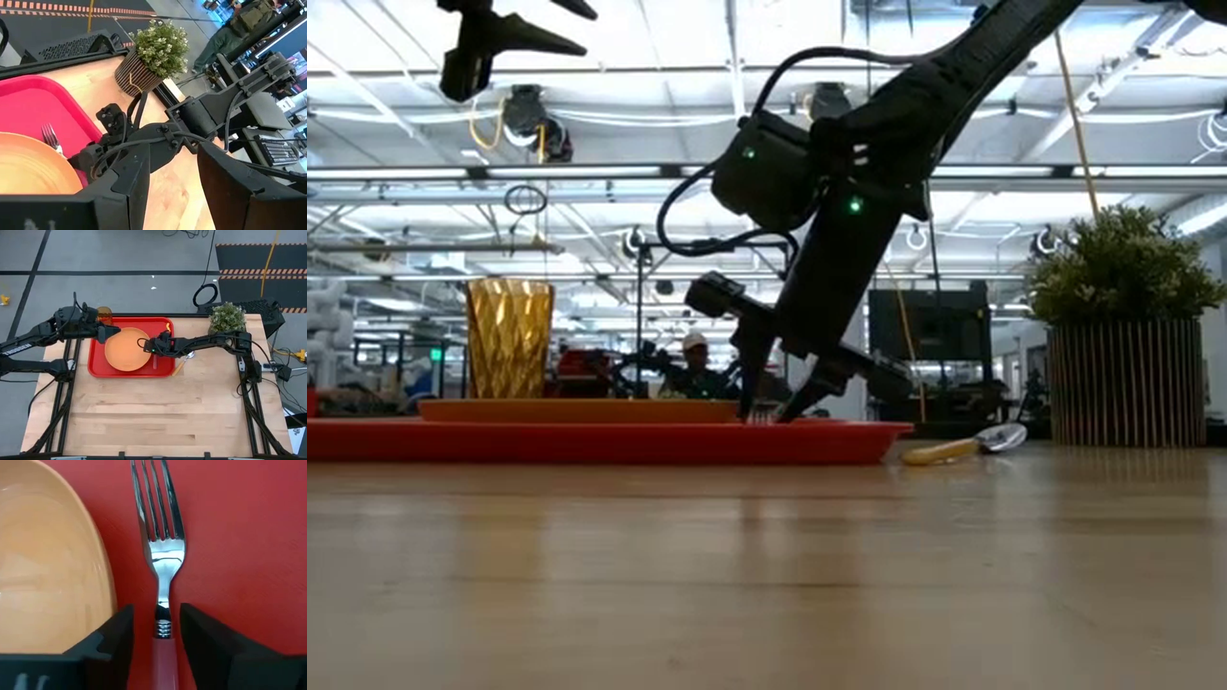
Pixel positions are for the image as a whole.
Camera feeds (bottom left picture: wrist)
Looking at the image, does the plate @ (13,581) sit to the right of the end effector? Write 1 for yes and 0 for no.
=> 0
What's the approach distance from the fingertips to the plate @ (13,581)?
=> It's 7.3cm.
